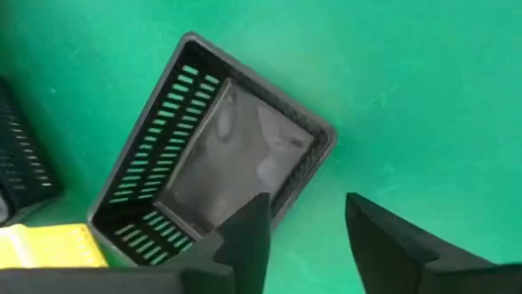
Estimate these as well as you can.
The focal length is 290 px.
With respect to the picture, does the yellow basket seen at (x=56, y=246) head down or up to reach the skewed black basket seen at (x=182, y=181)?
up

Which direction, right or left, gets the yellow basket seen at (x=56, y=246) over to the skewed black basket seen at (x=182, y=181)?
right

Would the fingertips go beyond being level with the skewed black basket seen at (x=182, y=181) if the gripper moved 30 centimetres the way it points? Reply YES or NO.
YES

